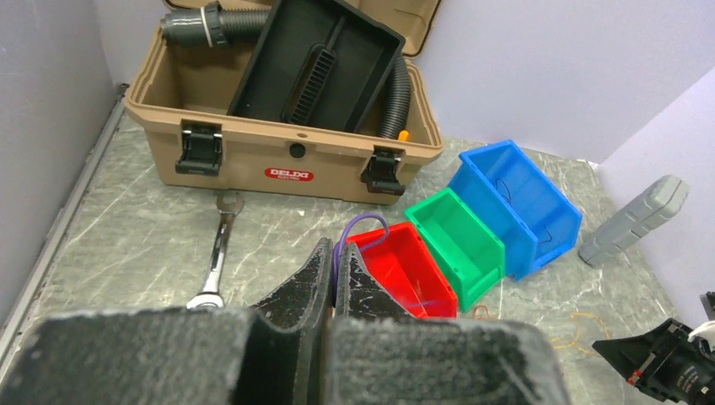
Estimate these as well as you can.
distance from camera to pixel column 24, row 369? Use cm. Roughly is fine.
3 cm
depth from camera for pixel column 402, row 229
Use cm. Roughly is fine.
58 cm
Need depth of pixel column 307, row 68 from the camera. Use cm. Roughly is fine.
58 cm
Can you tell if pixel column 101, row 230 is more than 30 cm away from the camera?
yes
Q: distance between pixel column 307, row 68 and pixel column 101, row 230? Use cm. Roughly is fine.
39 cm
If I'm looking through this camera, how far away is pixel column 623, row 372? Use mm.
487 mm
